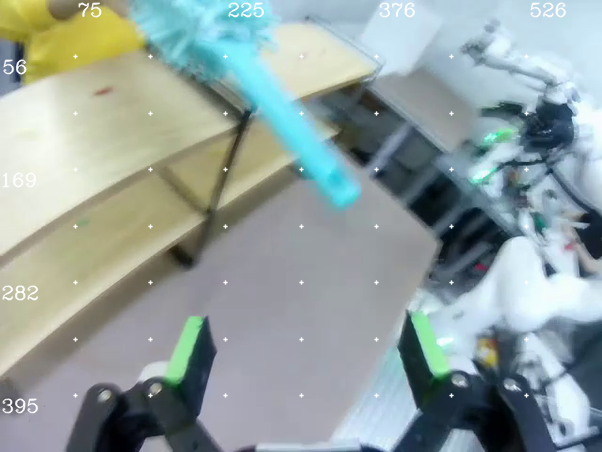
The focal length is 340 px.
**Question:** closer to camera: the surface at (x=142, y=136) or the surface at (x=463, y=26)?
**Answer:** the surface at (x=142, y=136)

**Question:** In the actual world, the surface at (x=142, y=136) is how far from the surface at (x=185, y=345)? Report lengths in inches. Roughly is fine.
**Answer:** 11 inches

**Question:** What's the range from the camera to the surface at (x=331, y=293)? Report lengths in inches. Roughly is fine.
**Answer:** 31 inches

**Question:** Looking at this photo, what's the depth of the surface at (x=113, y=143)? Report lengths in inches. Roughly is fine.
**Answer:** 12 inches

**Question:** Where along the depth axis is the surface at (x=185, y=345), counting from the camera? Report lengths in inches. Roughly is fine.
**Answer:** 4 inches

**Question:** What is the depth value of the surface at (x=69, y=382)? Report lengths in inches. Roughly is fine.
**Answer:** 16 inches

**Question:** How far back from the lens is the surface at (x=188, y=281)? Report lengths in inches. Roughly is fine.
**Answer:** 25 inches

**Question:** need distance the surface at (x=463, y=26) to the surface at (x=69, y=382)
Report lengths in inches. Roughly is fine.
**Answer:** 97 inches

